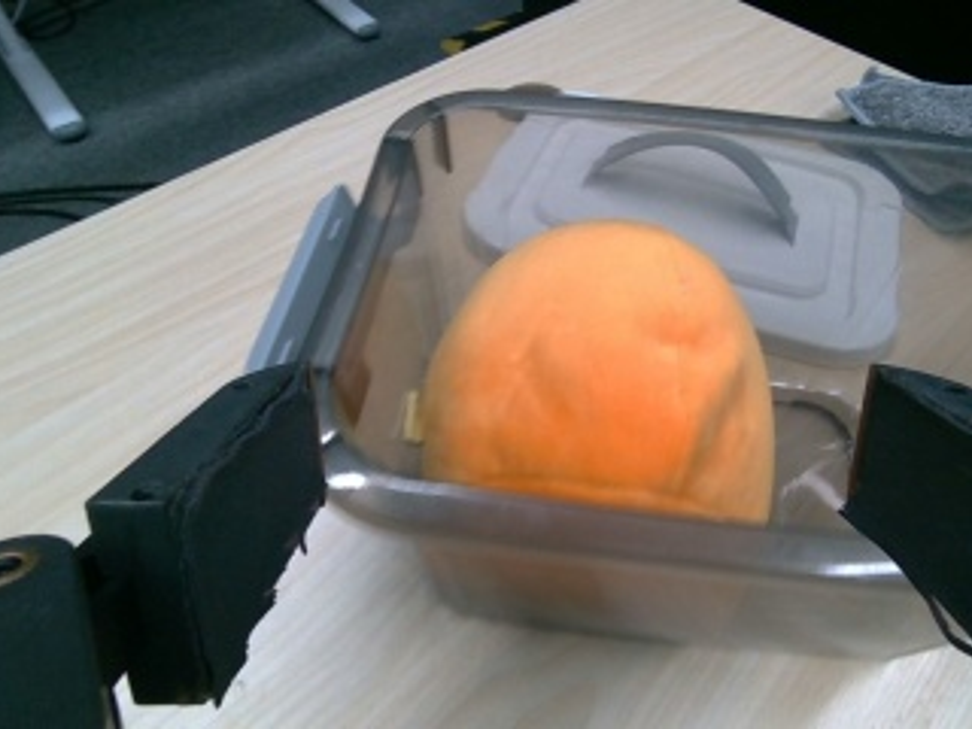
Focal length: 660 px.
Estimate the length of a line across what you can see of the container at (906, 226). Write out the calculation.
Actual size ~ 18.6 cm
Edge pixels: (693, 643), (743, 114)
Apparent size = sqrt((743 - 693)**2 + (643 - 114)**2) = 531 px
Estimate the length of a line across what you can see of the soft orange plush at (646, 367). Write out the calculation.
Actual size ~ 10.7 cm
Edge pixels: (441, 343), (767, 382)
Apparent size = sqrt((767 - 441)**2 + (382 - 343)**2) = 328 px
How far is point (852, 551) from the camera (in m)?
0.138
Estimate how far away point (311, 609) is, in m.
0.249
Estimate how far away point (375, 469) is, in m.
0.145
